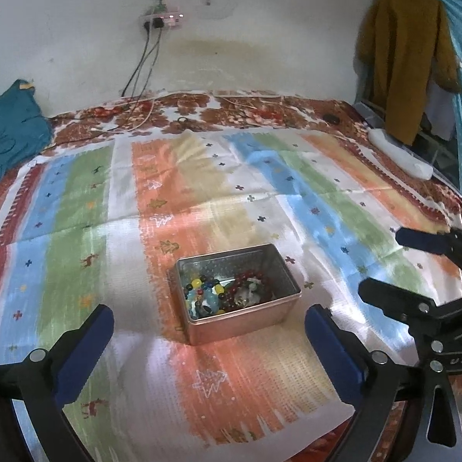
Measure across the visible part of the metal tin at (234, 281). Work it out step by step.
Actual size ≈ 11.0 cm
Edge pixels: (227, 251), (247, 332)
Size in the image = sqrt((247 - 227)^2 + (332 - 251)^2) = 83 px
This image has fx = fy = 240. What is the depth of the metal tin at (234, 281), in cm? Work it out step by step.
Distance from the camera = focal length * actual size / size in the image = 240 * 11.0 / 83 = 31.8 cm
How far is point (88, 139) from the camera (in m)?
0.712
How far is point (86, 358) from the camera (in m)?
0.079
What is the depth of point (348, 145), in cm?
84.0
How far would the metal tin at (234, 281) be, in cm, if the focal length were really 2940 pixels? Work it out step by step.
Distance from the camera = focal length * actual size / size in the image = 2940 * 11.0 / 83 = 389.6 cm
